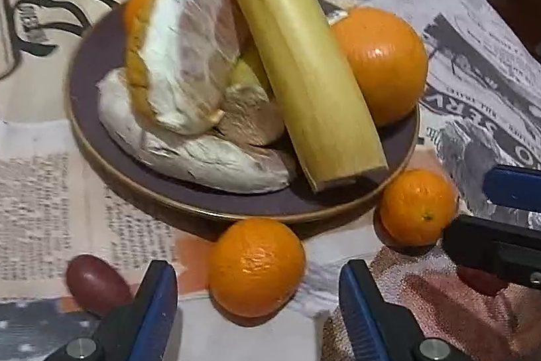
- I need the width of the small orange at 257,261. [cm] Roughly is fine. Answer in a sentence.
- The small orange at 257,261 has a width of 3cm.
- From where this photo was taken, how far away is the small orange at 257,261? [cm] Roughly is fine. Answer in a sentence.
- The small orange at 257,261 is at a depth of 14cm.
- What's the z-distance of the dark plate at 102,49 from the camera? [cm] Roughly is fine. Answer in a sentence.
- Relative to the camera, the dark plate at 102,49 sits at a depth of 21cm.
